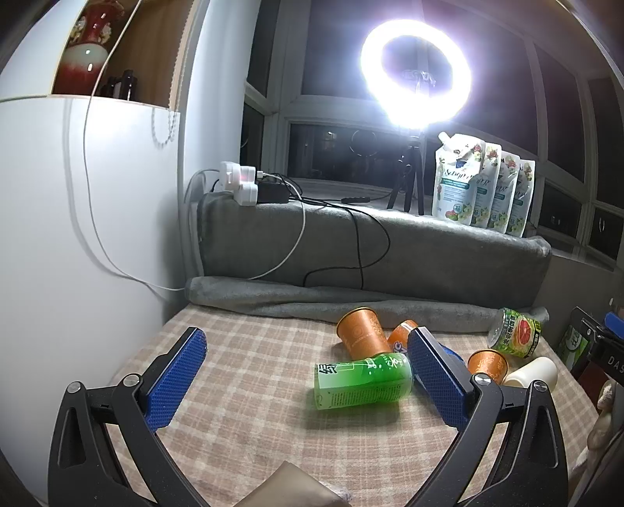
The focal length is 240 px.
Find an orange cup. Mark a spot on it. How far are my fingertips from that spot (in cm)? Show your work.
Where the fingertips would meet: at (306, 321), depth: about 13.1 cm
Orange cup: at (360, 331), depth: about 32.7 cm
Ahead = object depth - fingertip depth = 32.7 - 13.1 = 19.6 cm
Right of the fingertips: about 7.7 cm
Down from the fingertips: about 6.9 cm
Straight-line distance = sqrt(ahead^2 + right^2 + down^2) = sqrt(19.6^2 + 7.7^2 + 6.9^2) = 22.2 cm
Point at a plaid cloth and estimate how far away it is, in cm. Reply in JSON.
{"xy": [245, 416], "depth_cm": 23.3}
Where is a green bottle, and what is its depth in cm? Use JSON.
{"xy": [382, 377], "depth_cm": 24.3}
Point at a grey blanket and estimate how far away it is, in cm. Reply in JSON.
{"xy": [252, 298], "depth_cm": 42.8}
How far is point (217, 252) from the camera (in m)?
0.471
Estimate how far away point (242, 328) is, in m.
0.395
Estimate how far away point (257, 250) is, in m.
0.458
